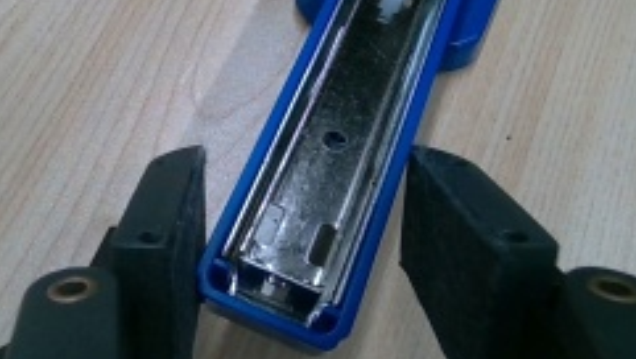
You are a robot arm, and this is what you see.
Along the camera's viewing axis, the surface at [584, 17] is 16.9 centimetres out.
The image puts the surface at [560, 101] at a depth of 15.6 centimetres.
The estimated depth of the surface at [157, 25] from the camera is 14.7 centimetres.
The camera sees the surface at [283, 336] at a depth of 7.9 centimetres.
